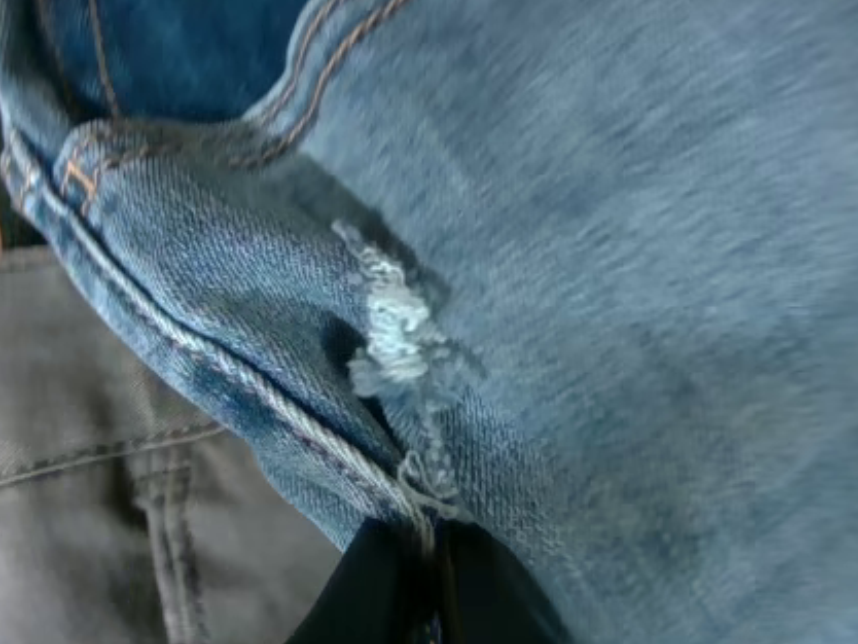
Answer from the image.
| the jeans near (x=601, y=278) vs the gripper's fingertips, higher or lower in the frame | higher |
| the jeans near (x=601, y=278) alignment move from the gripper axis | 1.3 inches to the right and 0.9 inches up |
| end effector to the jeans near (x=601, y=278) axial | 1.5 inches |
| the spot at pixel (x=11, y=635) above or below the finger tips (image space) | below |
